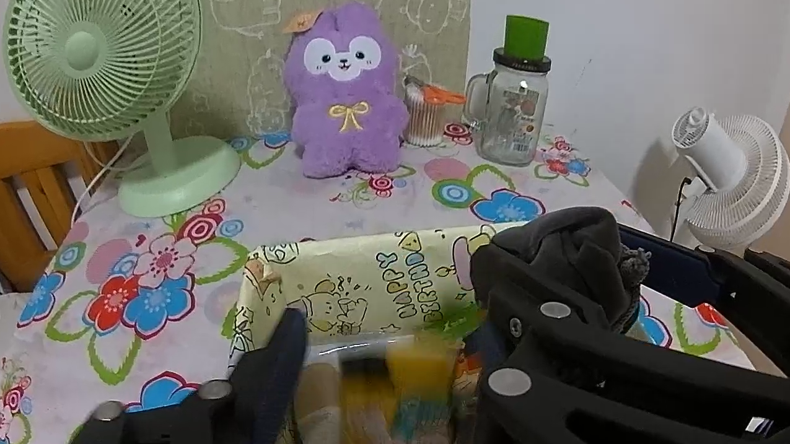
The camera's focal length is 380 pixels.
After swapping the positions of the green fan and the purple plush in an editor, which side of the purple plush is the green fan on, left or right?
right
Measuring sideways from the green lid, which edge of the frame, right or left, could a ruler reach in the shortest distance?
right
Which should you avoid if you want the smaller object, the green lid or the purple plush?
the purple plush
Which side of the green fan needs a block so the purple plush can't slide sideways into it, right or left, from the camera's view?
right
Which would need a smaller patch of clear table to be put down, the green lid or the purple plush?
the green lid
